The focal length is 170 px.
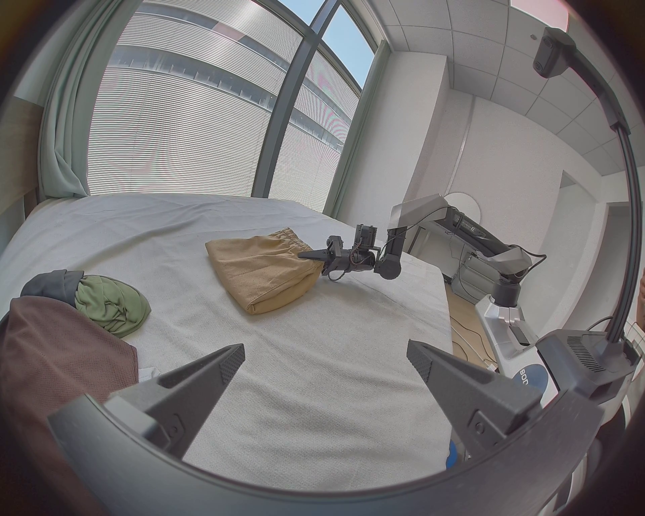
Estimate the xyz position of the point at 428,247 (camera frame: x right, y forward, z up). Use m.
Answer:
(1.617, 2.387, 0.168)

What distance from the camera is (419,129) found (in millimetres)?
1555

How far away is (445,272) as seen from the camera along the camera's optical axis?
7.693 ft

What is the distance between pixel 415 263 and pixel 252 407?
1.020 m

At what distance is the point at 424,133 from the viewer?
1548 millimetres

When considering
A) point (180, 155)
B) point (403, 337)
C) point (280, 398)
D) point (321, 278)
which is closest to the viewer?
point (280, 398)

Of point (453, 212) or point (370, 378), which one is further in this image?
point (453, 212)

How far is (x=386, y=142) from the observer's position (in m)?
1.765

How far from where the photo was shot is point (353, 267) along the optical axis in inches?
17.38

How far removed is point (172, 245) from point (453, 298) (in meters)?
2.678

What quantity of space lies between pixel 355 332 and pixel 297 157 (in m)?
1.669

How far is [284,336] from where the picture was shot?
0.272m

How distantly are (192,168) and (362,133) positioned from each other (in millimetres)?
1876

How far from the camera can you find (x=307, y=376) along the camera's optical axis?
0.720 feet

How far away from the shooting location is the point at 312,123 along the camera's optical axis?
143.6cm

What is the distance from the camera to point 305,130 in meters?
1.430

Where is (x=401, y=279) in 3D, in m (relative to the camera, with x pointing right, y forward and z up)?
(0.317, 0.657, -0.085)

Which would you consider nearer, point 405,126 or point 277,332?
point 277,332

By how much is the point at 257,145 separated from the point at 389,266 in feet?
4.793

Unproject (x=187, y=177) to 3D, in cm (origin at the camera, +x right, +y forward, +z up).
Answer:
(-90.6, 92.5, 54.4)

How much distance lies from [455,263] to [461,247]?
0.266 metres

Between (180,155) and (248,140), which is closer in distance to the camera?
(180,155)

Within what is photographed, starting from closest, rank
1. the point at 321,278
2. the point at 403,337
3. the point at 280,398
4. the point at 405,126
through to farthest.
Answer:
the point at 280,398 < the point at 403,337 < the point at 321,278 < the point at 405,126
